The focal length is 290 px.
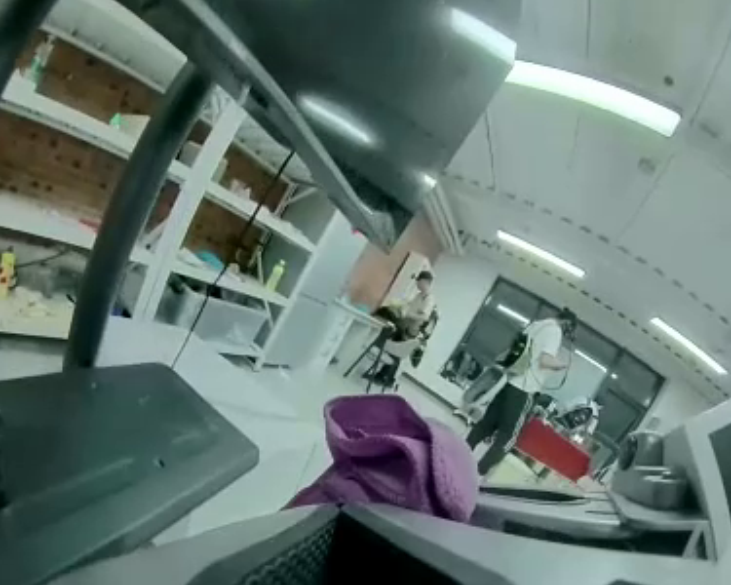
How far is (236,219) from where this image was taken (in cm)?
213.8

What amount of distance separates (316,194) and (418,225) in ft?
8.491

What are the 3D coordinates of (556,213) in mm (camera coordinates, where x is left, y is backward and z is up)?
(-2240, -3287, 1009)

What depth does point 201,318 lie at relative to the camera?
59.70 inches

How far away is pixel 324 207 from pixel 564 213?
9.079 feet

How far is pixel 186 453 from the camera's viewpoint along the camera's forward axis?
279mm

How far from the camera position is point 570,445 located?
7.013 ft

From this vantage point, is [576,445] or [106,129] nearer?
[106,129]

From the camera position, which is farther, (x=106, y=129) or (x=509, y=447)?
(x=509, y=447)

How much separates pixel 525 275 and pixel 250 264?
15.709 ft

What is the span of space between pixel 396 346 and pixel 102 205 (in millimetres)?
2901

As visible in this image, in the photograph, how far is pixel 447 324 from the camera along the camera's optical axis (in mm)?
5392

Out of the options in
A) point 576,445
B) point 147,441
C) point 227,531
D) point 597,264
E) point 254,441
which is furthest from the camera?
point 597,264

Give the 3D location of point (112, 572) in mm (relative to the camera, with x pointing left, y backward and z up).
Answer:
(60, -34, -63)

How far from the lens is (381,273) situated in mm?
4276

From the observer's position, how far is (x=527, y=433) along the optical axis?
2.320m

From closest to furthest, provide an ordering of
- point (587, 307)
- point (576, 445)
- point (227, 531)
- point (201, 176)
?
point (227, 531) → point (201, 176) → point (576, 445) → point (587, 307)

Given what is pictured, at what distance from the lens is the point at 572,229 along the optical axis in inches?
131.06

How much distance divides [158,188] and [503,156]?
3.433 m

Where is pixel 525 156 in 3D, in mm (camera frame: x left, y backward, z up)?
(-1572, -2778, 1388)

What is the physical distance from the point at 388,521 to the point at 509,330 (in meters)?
5.676

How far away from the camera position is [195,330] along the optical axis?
1515 mm

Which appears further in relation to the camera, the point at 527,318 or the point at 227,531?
the point at 527,318
